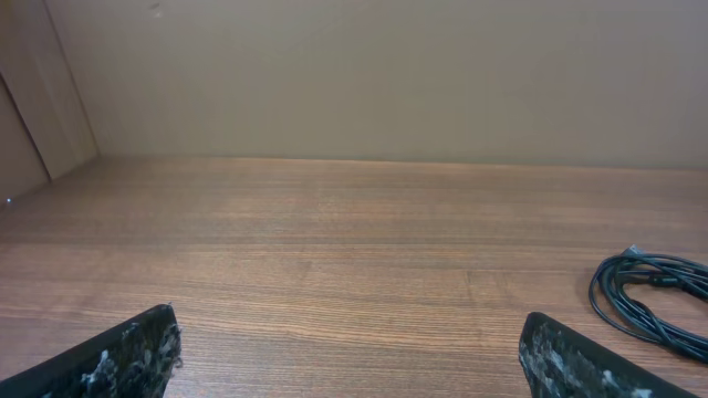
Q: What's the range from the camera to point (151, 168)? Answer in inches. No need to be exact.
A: ~24 in.
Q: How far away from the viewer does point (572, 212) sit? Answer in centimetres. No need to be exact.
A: ~47 cm.
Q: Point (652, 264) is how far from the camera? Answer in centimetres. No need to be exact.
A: ~35 cm.
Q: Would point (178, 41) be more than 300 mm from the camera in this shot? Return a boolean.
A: True
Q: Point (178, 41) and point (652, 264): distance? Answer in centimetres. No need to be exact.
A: ~69 cm.
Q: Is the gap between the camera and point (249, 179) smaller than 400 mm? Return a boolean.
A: False
